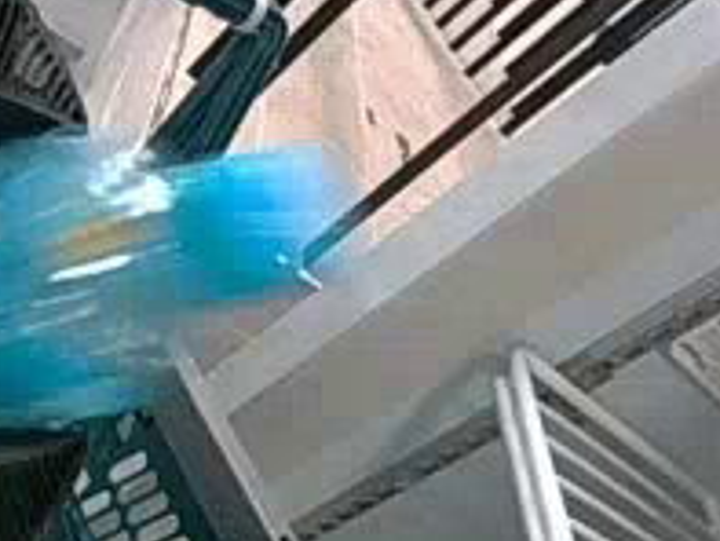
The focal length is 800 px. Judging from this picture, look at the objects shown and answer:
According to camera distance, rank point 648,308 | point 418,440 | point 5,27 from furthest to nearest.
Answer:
point 418,440 > point 648,308 > point 5,27

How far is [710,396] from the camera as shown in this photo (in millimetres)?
363

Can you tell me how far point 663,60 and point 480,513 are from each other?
0.251 metres

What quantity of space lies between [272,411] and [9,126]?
0.756 feet

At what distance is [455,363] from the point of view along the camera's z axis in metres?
0.342

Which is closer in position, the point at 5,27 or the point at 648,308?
the point at 5,27

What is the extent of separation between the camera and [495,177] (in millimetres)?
303

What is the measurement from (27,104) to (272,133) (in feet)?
4.634

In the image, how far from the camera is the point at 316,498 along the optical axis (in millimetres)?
402

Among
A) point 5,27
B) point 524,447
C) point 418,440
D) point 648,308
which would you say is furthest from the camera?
point 418,440

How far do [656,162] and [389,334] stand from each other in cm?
12.3

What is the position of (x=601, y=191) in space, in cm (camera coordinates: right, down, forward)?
(8.7, -2.8, 28.6)

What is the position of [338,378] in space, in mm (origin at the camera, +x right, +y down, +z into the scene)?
(-10, 47, 346)

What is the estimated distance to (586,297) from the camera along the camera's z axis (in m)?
0.320

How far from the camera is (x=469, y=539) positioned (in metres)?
0.434

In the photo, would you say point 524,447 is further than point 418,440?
No

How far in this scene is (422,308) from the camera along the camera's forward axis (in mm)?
320

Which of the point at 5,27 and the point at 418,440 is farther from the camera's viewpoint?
the point at 418,440

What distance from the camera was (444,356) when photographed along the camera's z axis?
0.338 meters

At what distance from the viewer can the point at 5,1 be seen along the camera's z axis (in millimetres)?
146

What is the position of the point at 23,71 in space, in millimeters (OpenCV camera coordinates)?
(-64, -38, 149)

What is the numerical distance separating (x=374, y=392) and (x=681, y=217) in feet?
0.480

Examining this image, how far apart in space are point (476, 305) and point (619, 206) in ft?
0.221
